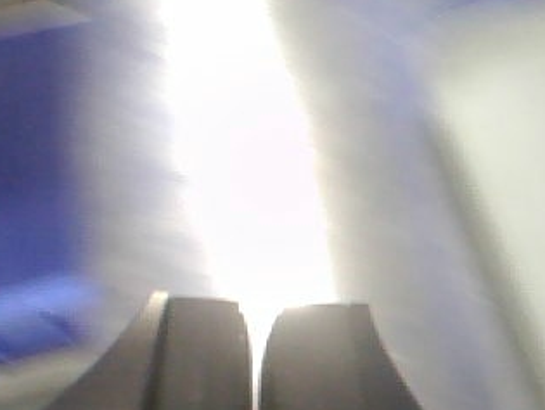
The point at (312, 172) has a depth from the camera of 13.6 in.
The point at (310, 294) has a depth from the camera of 12.3 in.
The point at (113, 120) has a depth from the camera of 14.8 in.
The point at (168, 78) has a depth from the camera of 15.3 in.
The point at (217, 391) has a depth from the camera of 3.8 in.
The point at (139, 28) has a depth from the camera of 16.3 in.
